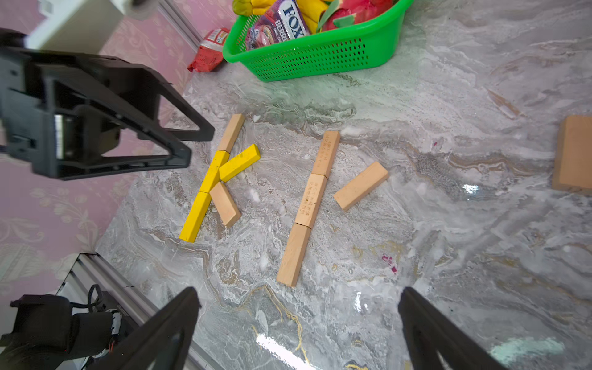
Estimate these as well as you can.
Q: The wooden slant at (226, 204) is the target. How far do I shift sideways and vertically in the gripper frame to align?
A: To line the gripper up with the wooden slant at (226, 204) in its own frame, it should move 13.0 cm left and 11.7 cm down.
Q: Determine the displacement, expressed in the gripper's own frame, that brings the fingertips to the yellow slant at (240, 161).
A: The hand-frame displacement from the fingertips to the yellow slant at (240, 161) is 11.2 cm left, 6.2 cm down and 31.7 cm forward.
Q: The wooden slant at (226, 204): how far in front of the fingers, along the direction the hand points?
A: The approach-axis offset between the TCP and the wooden slant at (226, 204) is 25.8 cm.
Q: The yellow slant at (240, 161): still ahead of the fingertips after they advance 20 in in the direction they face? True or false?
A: false
